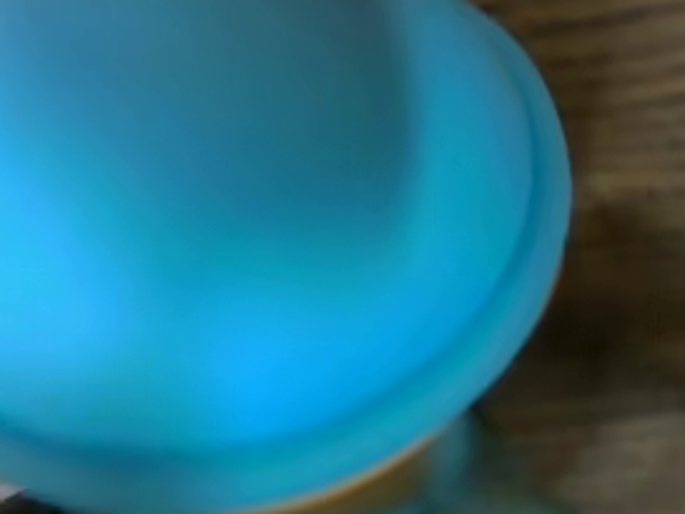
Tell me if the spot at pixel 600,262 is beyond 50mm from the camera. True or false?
True
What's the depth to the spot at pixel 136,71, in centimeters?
6.8cm
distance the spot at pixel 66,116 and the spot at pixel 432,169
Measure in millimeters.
29mm
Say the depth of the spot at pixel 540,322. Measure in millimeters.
103mm
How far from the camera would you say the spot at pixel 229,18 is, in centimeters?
6.9cm
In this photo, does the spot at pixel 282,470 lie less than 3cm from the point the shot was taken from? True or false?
False
